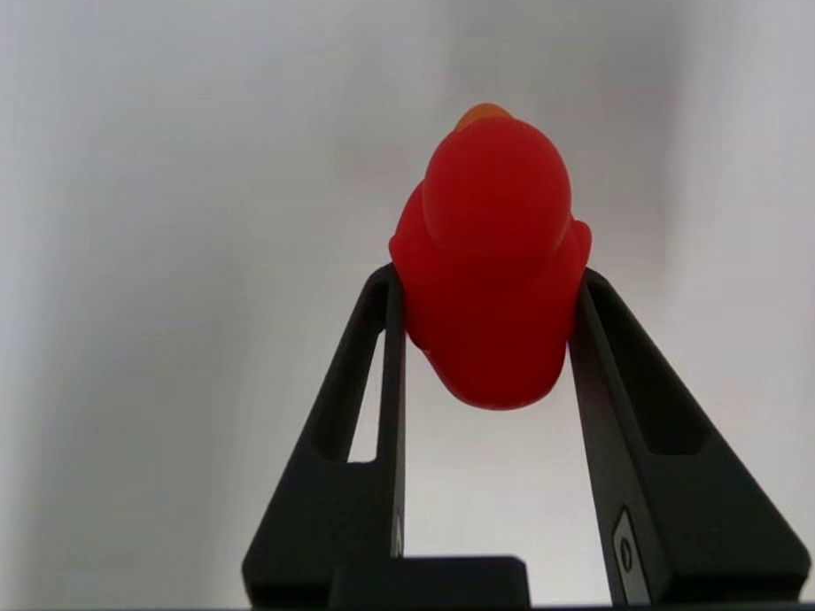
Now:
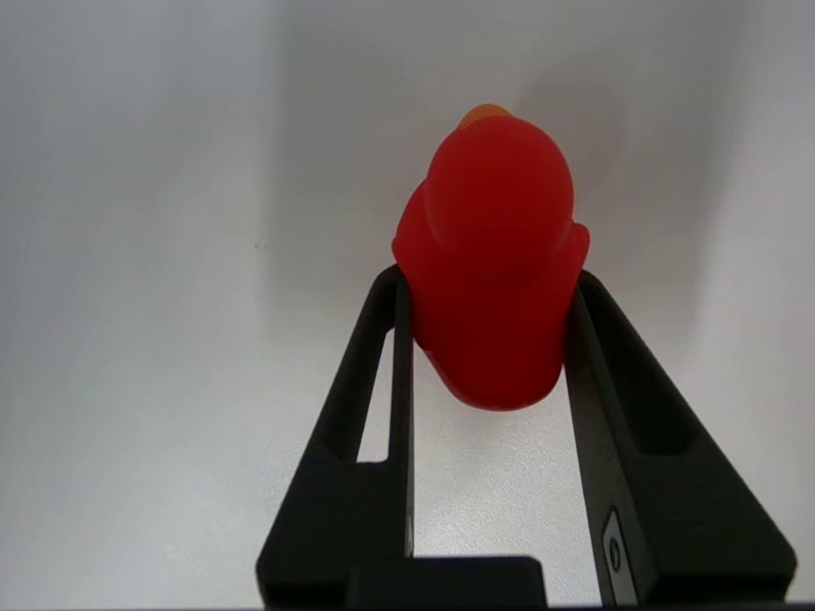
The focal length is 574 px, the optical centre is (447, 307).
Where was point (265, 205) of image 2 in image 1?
[445, 426]
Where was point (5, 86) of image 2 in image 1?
[263, 353]
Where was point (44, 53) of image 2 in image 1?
[289, 329]
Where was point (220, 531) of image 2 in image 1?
out of view
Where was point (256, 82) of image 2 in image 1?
hidden
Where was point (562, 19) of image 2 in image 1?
[658, 276]
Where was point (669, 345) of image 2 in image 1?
hidden
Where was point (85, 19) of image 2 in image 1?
[316, 304]
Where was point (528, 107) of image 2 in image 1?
hidden
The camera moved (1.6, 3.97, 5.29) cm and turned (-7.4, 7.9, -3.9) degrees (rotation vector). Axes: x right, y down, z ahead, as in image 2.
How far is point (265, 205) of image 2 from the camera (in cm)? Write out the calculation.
Match in image 1: (445, 426)
Lens distortion: small
With the camera's turn undone = (445, 426) rotated by (7.4, -7.9, 3.9) degrees = (360, 348)
Shift in y = 348 − 205 = 143 px
Pixels from centre = 348 − 307 = 41 px
Depth = (focal length × move down − pixels from centre × move ahead) ÷ shift = (574 × 3.97 − 41 × 5.29) ÷ 143 = (2278.78 − 216.89) ÷ 143 = 2061.89 ÷ 143 = 14.4 cm
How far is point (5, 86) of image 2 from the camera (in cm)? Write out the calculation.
Match in image 1: (263, 353)
Lens distortion: small
With the camera's turn undone = (263, 353) rotated by (7.4, -7.9, 3.9) degrees = (171, 263)
Shift in y = 263 − 86 = 177 px
Pixels from centre = 263 − 307 = -44 px
Depth = (focal length × move down − pixels from centre × move ahead) ÷ shift = (574 × 3.97 − (-44) × 5.29) ÷ 177 = (2278.78 − (-232.76)) ÷ 177 = 2511.54 ÷ 177 = 14.2 cm
